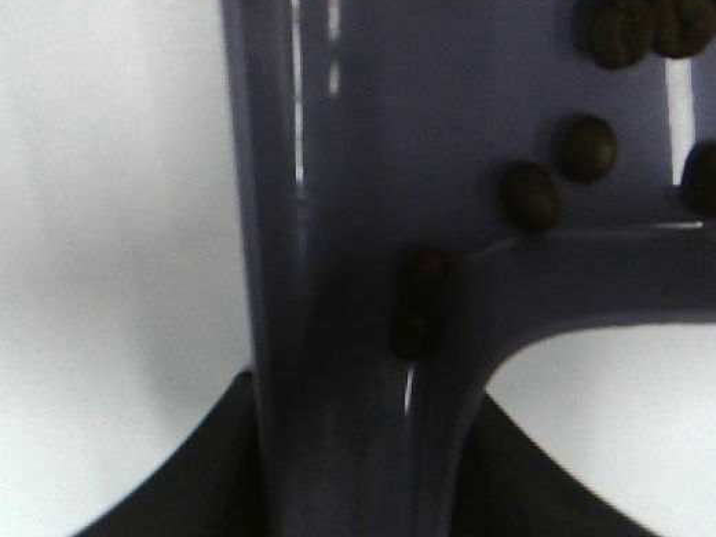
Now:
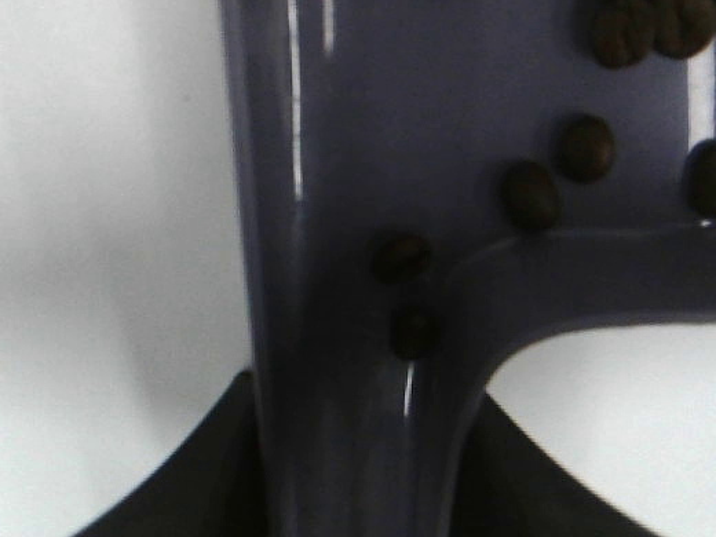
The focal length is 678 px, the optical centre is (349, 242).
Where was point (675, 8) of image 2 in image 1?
moved
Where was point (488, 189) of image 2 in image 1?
moved
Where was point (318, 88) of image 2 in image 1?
moved
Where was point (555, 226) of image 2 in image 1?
moved
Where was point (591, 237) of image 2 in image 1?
moved
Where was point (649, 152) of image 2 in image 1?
moved
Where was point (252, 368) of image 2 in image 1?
on the gripper
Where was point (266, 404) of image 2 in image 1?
on the gripper
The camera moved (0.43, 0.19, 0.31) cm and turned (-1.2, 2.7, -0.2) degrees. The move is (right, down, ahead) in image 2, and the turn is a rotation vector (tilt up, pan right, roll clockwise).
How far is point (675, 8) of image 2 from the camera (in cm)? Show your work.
In image 1: it moved, so can't triangulate
Depth ≈ 11.0 cm
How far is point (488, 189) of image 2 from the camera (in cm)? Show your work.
In image 1: it moved, so can't triangulate
Depth ≈ 12.4 cm
